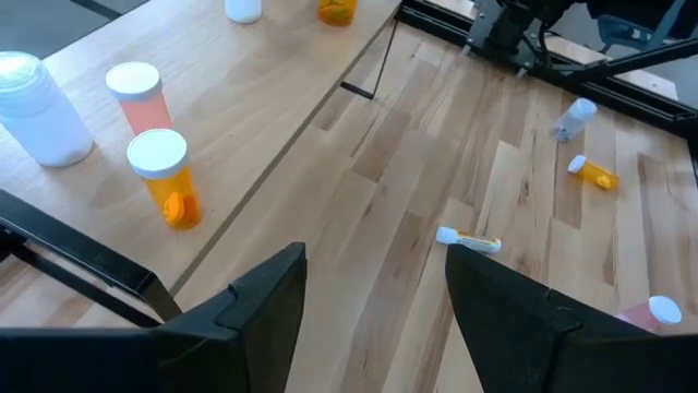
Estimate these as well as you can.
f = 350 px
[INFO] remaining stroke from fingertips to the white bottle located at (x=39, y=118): 0.096 m
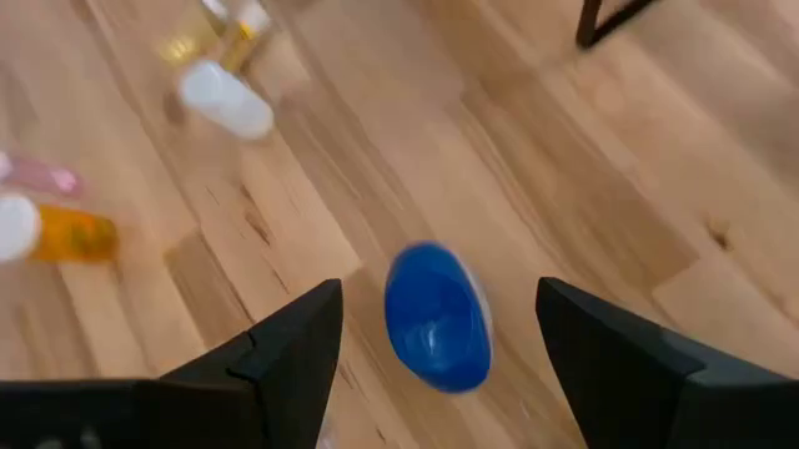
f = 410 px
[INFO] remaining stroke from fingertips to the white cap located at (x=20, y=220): 0.150 m
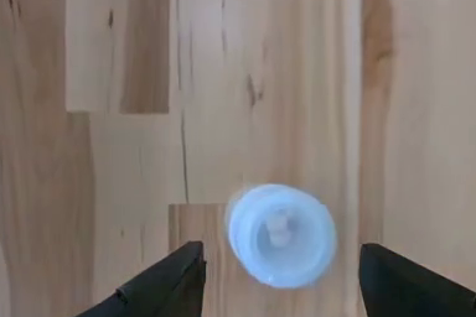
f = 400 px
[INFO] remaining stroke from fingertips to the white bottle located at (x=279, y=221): 0.072 m
